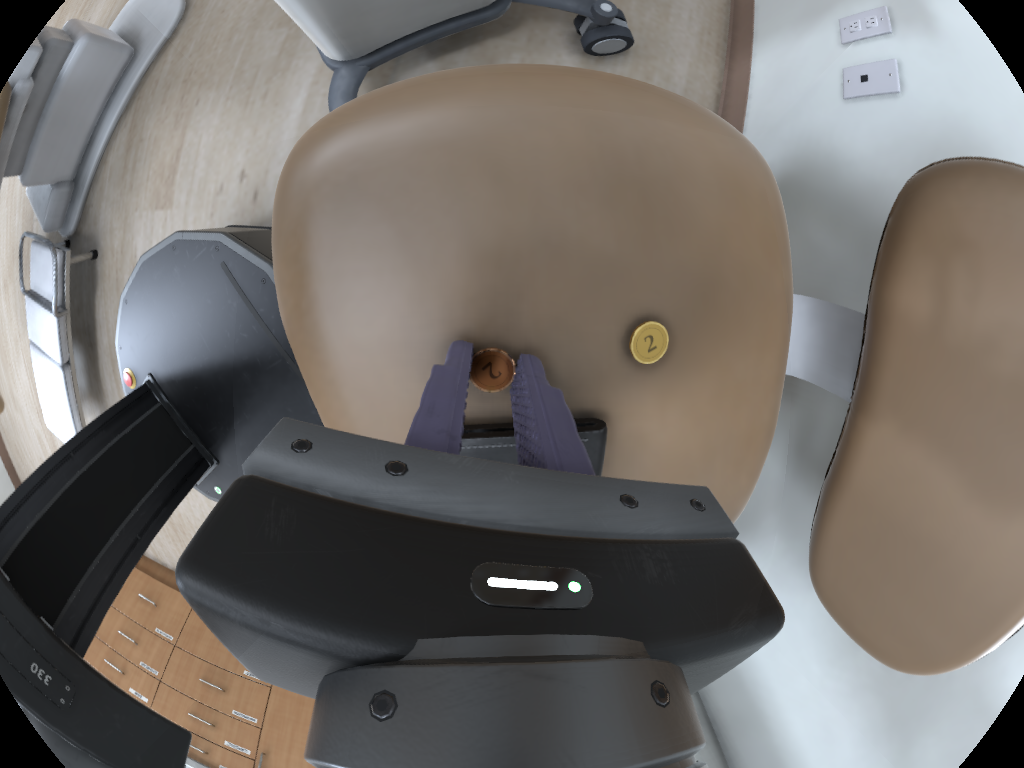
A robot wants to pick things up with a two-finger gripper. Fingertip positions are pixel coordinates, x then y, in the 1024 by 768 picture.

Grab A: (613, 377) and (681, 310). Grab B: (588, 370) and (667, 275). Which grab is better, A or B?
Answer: A

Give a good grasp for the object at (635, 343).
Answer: [[621, 370], [668, 307]]

